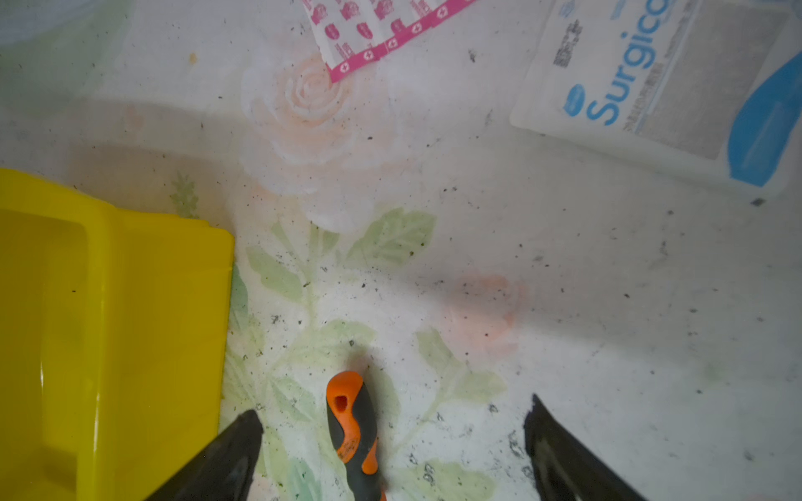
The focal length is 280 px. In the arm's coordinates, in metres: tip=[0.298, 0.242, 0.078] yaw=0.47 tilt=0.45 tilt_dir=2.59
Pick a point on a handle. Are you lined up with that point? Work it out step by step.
Handle: pixel (349, 408)
Going straight down, the gripper lands at: (419, 349)
Error right in the picture ≈ -0.032 m
Error up in the picture ≈ -0.022 m
Picture right, in the arm's axes = (cos(yaw), sin(yaw)) = (cos(0.47), sin(0.47)) = (0.892, 0.453)
Picture up, in the arm's axes = (-sin(yaw), cos(yaw)) = (-0.453, 0.892)
Move = error right × picture right + error up × picture up = -0.032 × (0.892, 0.453) + (-0.022) × (-0.453, 0.892) = (-0.019, -0.034) m
Target = tip + move = (0.298, 0.242) + (-0.019, -0.034) = (0.279, 0.208) m
Distance to move = √((-0.019)² + (-0.034)²) = 0.039 m
Lined up (within 0.02 m)? 0.039 ≥ 0.02, so no
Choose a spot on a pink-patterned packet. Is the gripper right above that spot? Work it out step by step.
Pink-patterned packet: pixel (360, 30)
Going straight down, the gripper lands at: (419, 349)
Error right in the picture ≈ -0.032 m
Error up in the picture ≈ 0.162 m
Picture right, in the arm's axes = (cos(yaw), sin(yaw)) = (cos(0.47), sin(0.47)) = (0.892, 0.453)
Picture up, in the arm's axes = (-sin(yaw), cos(yaw)) = (-0.453, 0.892)
Move = error right × picture right + error up × picture up = -0.032 × (0.892, 0.453) + 0.162 × (-0.453, 0.892) = (-0.102, 0.130) m
Target = tip + move = (0.298, 0.242) + (-0.102, 0.130) = (0.196, 0.372) m
Distance to move = √((-0.102)² + 0.130²) = 0.165 m
Lined up (within 0.02 m)? 0.165 ≥ 0.02, so no
